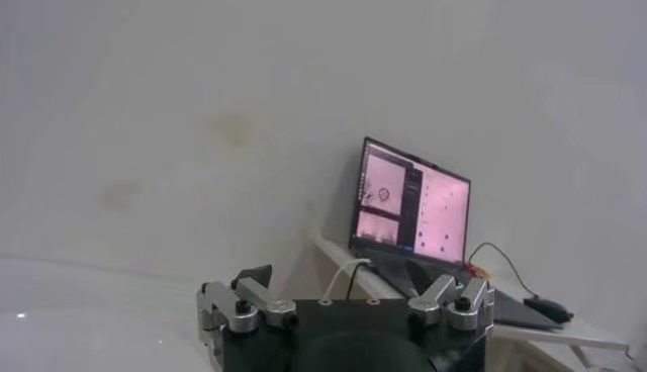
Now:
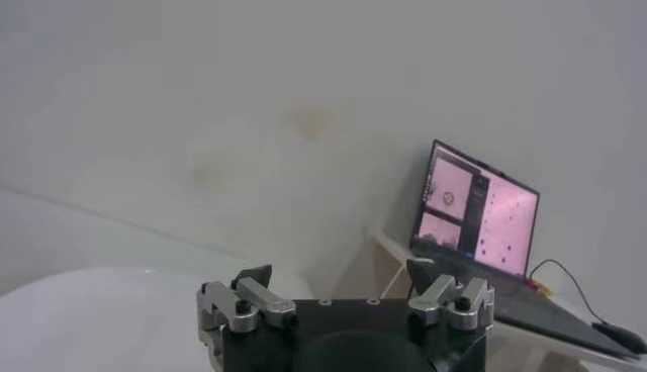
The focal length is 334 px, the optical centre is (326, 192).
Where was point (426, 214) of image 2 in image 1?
[362, 213]
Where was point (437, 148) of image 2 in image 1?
[368, 145]
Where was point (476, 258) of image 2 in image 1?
[416, 250]
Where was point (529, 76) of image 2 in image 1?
[450, 69]
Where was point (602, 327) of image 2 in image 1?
[531, 302]
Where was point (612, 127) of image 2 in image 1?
[528, 114]
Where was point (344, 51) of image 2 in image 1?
[263, 51]
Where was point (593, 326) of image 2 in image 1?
[525, 302]
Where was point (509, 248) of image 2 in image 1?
[446, 237]
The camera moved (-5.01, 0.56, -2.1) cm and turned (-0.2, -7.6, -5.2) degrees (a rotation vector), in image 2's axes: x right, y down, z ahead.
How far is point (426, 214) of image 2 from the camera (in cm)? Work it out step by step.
Match in image 1: (362, 213)
Lens distortion: small
Without the rotation = (362, 213) rotated by (0.2, 7.6, 5.2) degrees = (406, 218)
Shift in x = 406 - 426 = -20 px
Pixels from centre = 406 - 326 = 80 px
Depth = (focal length * move right - pixels from centre * move ahead) / shift = (334 * (-5.01) - 80 * (-2.1)) / (-20) = (-1673.34 - (-168)) / (-20) = -1505.34 / (-20) = 75.3 cm
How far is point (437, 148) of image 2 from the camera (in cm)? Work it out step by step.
Match in image 1: (368, 145)
Lens distortion: small
Without the rotation = (368, 145) rotated by (0.2, 7.6, 5.2) degrees = (418, 149)
Shift in x = 418 - 437 = -19 px
Pixels from centre = 418 - 326 = 92 px
Depth = (focal length * move right - pixels from centre * move ahead) / shift = (334 * (-5.01) - 92 * (-2.1)) / (-19) = (-1673.34 - (-193.2)) / (-19) = -1480.14 / (-19) = 77.9 cm
